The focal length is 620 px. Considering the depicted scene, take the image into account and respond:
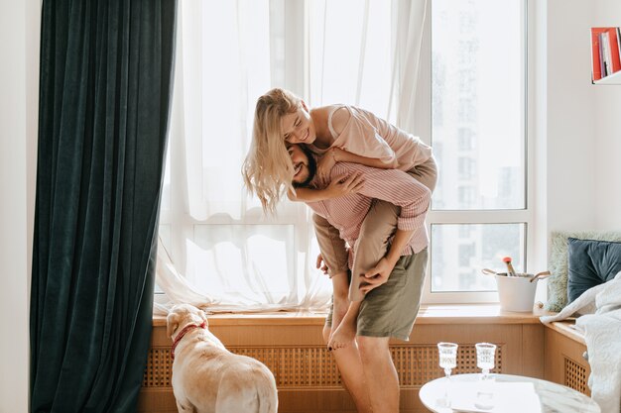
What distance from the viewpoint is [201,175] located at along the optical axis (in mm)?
2895

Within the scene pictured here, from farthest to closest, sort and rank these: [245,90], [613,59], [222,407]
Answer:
[245,90], [613,59], [222,407]

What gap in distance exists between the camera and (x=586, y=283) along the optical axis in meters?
2.62

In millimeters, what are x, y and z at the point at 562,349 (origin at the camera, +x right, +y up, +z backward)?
(1056, -597, -2580)

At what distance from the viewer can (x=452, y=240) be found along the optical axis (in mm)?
3088

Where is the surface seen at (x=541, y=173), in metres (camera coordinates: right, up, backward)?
(1.12, 0.16, -3.01)

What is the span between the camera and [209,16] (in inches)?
113

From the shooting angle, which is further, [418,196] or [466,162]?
[466,162]

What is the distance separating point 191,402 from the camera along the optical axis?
213 centimetres

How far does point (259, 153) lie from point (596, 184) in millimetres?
1834

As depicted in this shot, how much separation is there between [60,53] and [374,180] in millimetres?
1587

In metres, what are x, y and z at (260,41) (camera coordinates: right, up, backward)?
(-0.24, 0.78, -2.90)

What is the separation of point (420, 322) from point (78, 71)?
1.87 m

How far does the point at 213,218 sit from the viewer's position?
2.90 meters

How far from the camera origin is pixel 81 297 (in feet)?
8.80

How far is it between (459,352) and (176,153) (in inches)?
62.8

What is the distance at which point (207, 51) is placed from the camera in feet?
9.46

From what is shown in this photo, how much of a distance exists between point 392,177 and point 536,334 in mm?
1225

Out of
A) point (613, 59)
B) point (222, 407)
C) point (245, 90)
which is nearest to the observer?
point (222, 407)

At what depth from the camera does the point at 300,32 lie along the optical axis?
9.59 ft

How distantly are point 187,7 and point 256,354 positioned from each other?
1628mm

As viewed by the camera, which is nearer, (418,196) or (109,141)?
(418,196)

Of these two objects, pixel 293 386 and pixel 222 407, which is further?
pixel 293 386
